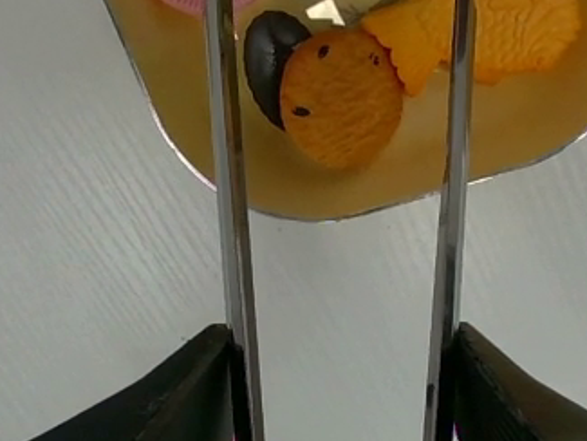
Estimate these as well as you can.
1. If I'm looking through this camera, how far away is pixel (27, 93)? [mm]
245
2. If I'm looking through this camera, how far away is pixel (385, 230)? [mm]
245
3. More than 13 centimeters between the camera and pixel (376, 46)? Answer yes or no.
Yes.
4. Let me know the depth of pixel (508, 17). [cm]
20.1
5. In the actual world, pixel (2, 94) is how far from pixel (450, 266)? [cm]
16.5
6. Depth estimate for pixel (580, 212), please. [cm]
23.5
